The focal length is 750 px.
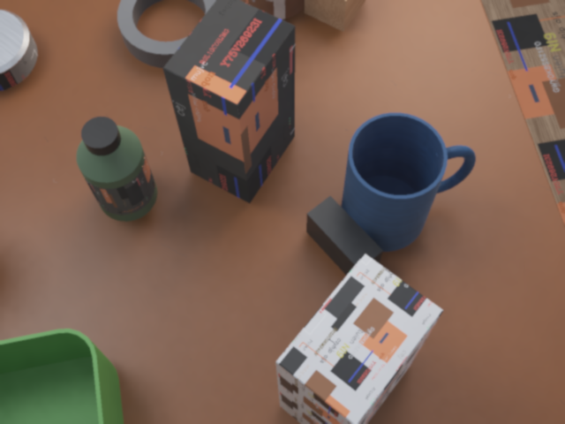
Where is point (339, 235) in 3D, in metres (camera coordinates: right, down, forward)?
(0.049, 0.020, 0.648)

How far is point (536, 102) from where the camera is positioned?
6.106 feet

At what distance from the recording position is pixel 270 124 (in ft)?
2.126

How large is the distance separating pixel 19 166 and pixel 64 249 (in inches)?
4.03

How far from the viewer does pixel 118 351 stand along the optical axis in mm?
650

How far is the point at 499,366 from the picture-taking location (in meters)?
0.639

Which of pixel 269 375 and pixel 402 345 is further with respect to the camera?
pixel 269 375

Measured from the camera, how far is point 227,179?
687mm

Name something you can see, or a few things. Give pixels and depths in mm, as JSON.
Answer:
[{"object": "box", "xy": [235, 95], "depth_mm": 556}]

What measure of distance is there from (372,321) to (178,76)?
23.3 centimetres

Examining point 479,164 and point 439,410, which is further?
point 479,164

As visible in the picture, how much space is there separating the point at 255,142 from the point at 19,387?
288 millimetres

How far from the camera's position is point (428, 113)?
0.746 m

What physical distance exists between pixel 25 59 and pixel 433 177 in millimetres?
420

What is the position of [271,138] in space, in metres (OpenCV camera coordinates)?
(-0.010, -0.066, 0.669)

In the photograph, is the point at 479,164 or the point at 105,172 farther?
the point at 479,164

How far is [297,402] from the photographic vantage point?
0.552 meters

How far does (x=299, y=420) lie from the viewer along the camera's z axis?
61.4cm
